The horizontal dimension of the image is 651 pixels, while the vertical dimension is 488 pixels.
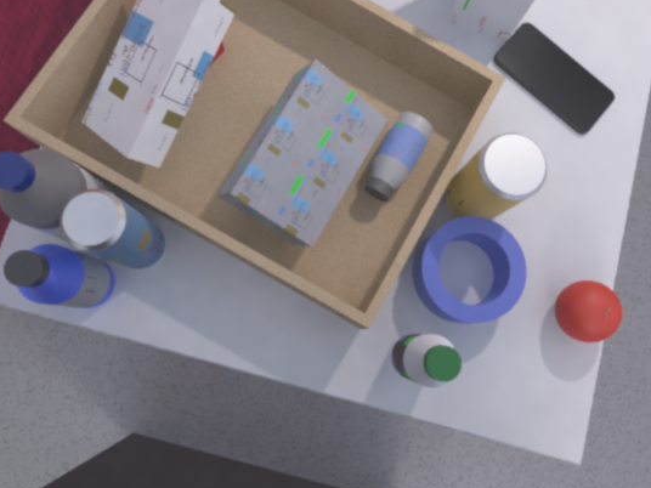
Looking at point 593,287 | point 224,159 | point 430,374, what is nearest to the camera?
point 430,374

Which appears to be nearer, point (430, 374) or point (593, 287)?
point (430, 374)

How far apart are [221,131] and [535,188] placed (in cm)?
34.1

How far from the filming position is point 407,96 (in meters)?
0.607

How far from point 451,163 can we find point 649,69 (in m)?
0.328

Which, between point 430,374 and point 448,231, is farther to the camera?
point 448,231

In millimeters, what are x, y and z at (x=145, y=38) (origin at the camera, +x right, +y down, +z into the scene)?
(-175, -201, 515)

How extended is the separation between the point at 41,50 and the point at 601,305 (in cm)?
83.8

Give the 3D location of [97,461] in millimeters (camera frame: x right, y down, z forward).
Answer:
(-457, 439, 1059)

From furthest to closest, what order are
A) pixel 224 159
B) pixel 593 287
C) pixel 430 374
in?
pixel 224 159 → pixel 593 287 → pixel 430 374

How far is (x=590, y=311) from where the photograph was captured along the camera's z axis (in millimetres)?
516

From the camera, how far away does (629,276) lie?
1457 mm

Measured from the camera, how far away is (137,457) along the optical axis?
3.786 ft

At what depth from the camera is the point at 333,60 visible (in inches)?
24.03

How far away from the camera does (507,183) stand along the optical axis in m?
0.469

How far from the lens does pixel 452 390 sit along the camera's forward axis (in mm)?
556

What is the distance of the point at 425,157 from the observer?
0.596 meters

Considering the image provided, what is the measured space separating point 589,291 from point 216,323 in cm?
39.3

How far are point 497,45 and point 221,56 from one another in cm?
33.2

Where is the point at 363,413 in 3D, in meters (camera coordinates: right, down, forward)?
(0.102, 0.449, 1.364)

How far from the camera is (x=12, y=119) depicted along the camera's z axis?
1.666 feet

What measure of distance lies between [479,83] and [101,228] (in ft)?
1.324
